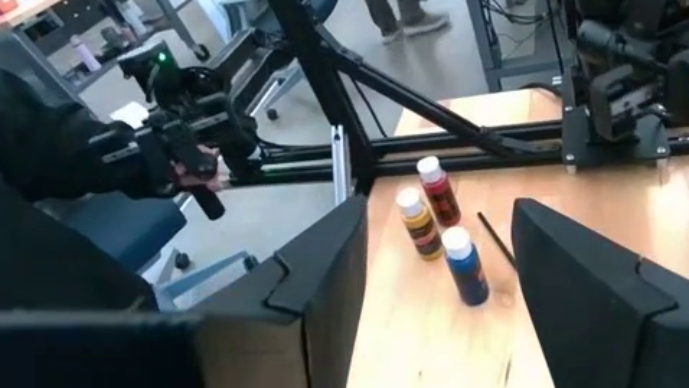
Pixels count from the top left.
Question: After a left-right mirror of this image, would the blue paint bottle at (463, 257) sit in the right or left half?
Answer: left

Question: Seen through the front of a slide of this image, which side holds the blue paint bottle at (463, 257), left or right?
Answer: right

